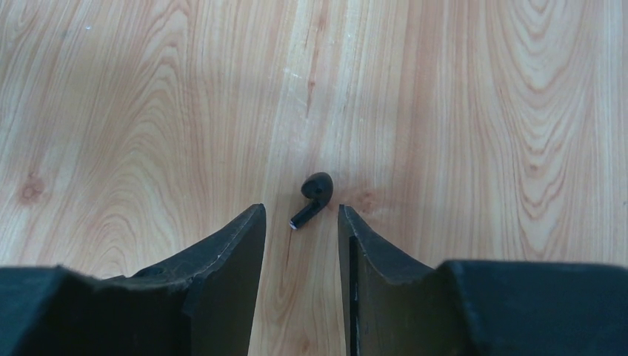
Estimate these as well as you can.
Seen from the camera, the tiny black earbud lies at a depth of 15.8cm.
Compared with the fingertips, the tiny black earbud sits off to the side by 0.9cm to the right.
